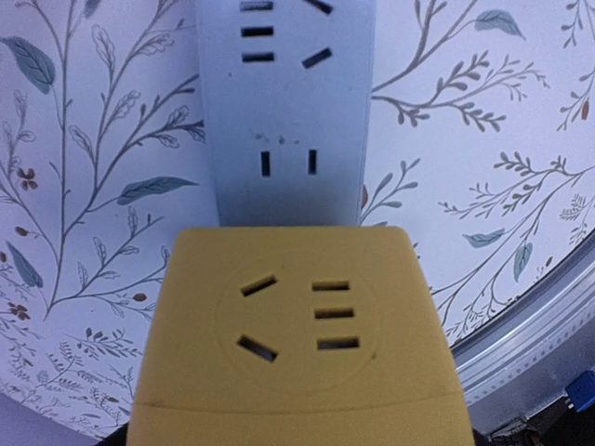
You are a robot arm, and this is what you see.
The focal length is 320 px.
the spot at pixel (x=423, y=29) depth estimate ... 4 inches
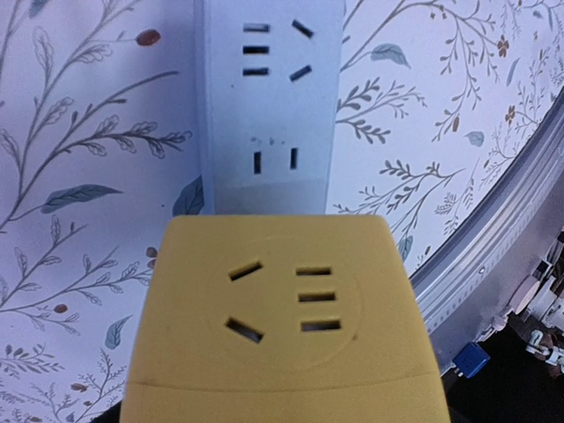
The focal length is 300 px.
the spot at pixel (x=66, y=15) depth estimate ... 3 inches
